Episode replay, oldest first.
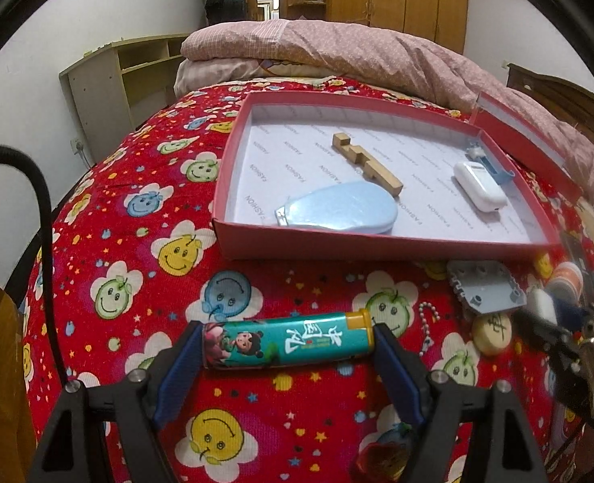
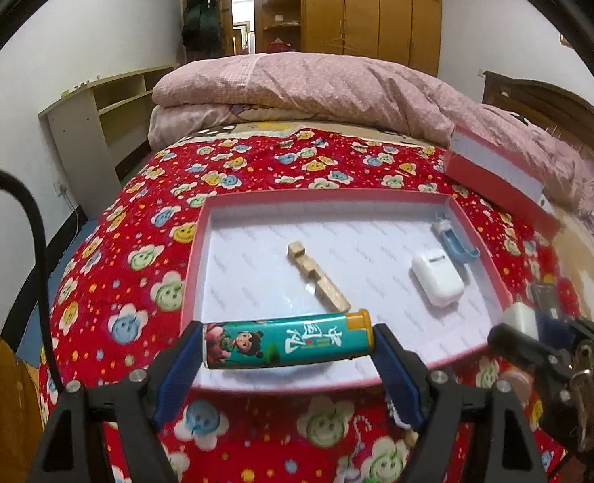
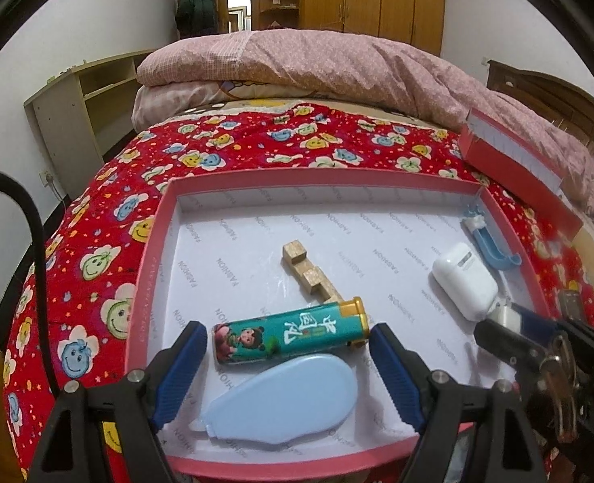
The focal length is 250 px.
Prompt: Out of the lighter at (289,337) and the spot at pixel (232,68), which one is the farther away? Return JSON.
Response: {"answer": "spot at pixel (232,68)"}

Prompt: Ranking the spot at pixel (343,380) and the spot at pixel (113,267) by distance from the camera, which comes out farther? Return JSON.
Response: {"answer": "spot at pixel (113,267)"}

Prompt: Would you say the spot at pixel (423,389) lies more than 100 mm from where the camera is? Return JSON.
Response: {"answer": false}

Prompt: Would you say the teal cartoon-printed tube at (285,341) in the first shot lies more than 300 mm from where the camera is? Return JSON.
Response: {"answer": false}

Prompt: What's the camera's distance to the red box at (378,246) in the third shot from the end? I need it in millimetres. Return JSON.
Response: {"answer_mm": 119}

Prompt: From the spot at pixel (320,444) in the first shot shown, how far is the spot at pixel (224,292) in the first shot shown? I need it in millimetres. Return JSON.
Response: {"answer_mm": 91}

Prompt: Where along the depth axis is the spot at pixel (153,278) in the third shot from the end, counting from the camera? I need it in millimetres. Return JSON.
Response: {"answer_mm": 126}

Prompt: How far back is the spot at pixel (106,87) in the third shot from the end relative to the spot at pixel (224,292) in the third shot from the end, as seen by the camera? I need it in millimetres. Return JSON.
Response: {"answer_mm": 621}

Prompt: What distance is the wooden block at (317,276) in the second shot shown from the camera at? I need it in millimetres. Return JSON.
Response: {"answer_mm": 203}

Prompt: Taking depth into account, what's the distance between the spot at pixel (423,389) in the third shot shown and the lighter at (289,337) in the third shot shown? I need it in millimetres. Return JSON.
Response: {"answer_mm": 68}

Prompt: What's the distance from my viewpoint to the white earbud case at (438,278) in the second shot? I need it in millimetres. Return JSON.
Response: {"answer_mm": 191}

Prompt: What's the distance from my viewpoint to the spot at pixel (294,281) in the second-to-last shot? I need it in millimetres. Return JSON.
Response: {"answer_mm": 206}

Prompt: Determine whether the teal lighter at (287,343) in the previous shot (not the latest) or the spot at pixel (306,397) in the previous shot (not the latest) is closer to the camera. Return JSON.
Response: {"answer": "teal lighter at (287,343) in the previous shot (not the latest)"}

